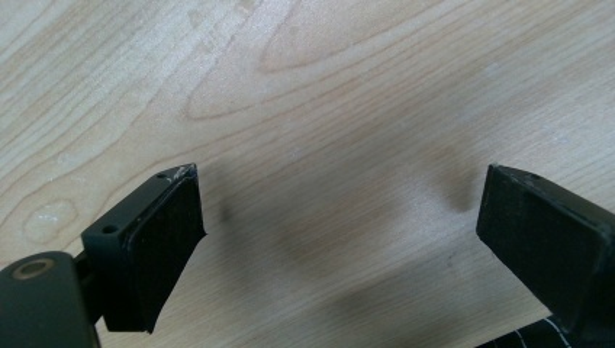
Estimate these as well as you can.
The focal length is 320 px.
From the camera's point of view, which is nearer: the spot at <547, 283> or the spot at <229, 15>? the spot at <547, 283>
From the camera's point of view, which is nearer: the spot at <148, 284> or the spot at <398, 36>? the spot at <148, 284>
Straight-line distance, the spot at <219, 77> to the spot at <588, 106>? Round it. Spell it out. twelve centimetres
